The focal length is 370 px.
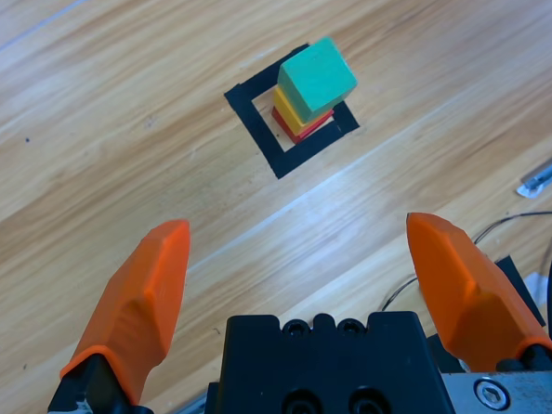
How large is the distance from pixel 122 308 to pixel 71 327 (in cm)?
33.3

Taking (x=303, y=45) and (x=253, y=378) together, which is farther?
(x=303, y=45)

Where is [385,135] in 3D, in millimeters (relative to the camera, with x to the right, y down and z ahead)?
(114, -75, 383)

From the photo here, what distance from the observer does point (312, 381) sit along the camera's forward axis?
67 millimetres

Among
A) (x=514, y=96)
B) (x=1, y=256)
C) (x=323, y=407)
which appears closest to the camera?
(x=323, y=407)

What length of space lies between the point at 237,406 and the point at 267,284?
12.40 inches

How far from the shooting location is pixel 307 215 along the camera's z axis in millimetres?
377

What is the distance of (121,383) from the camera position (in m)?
0.08

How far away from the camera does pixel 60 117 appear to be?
0.36 meters

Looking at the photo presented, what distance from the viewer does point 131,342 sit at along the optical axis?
90 millimetres

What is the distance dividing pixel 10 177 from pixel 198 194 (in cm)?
18.5

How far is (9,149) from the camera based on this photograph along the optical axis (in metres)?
0.36

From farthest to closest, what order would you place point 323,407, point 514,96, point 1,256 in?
point 514,96 > point 1,256 > point 323,407

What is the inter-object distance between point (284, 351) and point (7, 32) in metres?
0.44

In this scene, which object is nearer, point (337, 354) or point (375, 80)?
point (337, 354)

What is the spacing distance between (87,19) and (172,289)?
36.6cm

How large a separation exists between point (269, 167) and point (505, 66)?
0.913ft

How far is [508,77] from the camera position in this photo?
39.1 centimetres

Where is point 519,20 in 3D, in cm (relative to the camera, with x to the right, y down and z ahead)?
(26.4, -20.2, 39.2)

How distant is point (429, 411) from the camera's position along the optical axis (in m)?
0.06

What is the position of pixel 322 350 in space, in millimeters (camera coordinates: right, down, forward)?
(9, 29, 73)

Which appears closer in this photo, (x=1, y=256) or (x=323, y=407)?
(x=323, y=407)

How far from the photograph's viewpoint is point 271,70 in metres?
0.38
